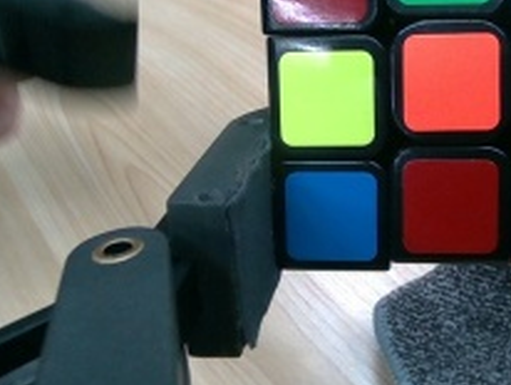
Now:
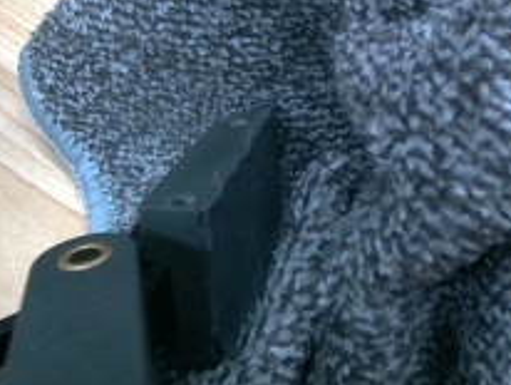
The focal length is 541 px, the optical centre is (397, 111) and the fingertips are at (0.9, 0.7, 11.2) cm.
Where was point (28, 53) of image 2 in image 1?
[387, 308]
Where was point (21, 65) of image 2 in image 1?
[377, 315]
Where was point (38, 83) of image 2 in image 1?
[392, 327]
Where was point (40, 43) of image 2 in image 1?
[399, 304]
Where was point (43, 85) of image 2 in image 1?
[395, 329]
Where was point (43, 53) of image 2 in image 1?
[400, 310]
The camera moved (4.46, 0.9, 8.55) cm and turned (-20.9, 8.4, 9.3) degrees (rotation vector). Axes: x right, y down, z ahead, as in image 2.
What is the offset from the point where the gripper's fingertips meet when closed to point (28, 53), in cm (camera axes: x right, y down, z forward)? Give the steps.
Match in image 1: (387, 308)
Lens distortion: small
With the camera's turn undone = (387, 308) rotated by (20.9, -8.4, -9.3) degrees = (324, 109)
Parallax in x = 324 − 28 = 296 px
Pixels from centre = 324 − 397 = -73 px
Depth = (focal length × move right − pixels from centre × move ahead) / parallax = (541 × 4.46 − (-73) × 8.55) / 296 = (2412.86 − (-624.15)) / 296 = 3037.01 / 296 = 10.3 cm
Right of the camera = (x − centre x) × depth / focal length = (28 − 397) × 10.3 / 541 = -7.0 cm
Down from the camera = (y − centre y) × depth / focal length = (53 − 111) × 10.3 / 541 = -1.1 cm
From the fingertips = (right, down, depth) − fingertips = (-7.0, -1.1, 10.3) − (0.9, 0.7, 11.2) = (-7.9, -1.8, -0.9) cm
Would closing now pinch that exact spot? no
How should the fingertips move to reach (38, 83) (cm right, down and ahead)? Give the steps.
Match in image 1: (392, 327)
Lens distortion: small
With the camera's turn undone = (392, 327) rotated by (20.9, -8.4, -9.3) degrees = (332, 125)
Parallax in x = 332 − 38 = 294 px
Pixels from centre = 332 − 397 = -65 px
Depth = (focal length × move right − pixels from centre × move ahead) / parallax = (541 × 4.46 − (-65) × 8.55) / 294 = (2412.86 − (-555.75)) / 294 = 2968.61 / 294 = 10.1 cm
Right of the camera = (x − centre x) × depth / focal length = (38 − 397) × 10.1 / 541 = -6.7 cm
Down from the camera = (y − centre y) × depth / focal length = (83 − 111) × 10.1 / 541 = -0.5 cm
From the fingertips = (right, down, depth) − fingertips = (-6.7, -0.5, 10.1) − (0.9, 0.7, 11.2) = (-7.6, -1.2, -1.1) cm
Would closing now pinch that exact spot? no
